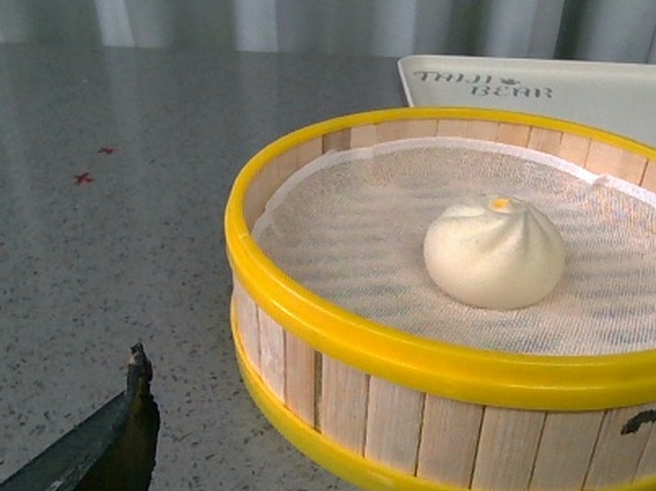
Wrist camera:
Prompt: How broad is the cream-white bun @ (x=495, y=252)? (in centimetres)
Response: About 5.8 centimetres

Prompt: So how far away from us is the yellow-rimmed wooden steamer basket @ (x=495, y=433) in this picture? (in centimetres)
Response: About 18.7 centimetres

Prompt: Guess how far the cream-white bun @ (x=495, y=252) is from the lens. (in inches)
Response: About 10.0 inches

